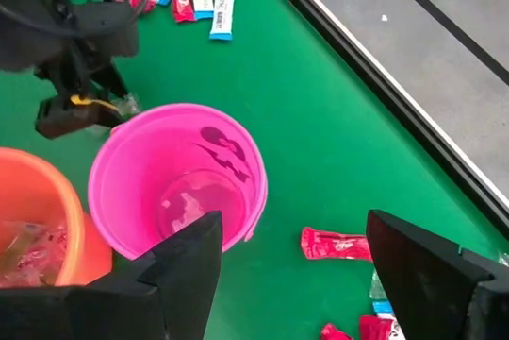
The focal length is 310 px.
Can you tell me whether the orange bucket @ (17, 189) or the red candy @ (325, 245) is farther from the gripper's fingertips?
The orange bucket.

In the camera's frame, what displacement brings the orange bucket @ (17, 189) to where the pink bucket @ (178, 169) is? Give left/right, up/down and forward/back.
Right by 4.7 inches / up by 0.7 inches / forward by 3.6 inches.

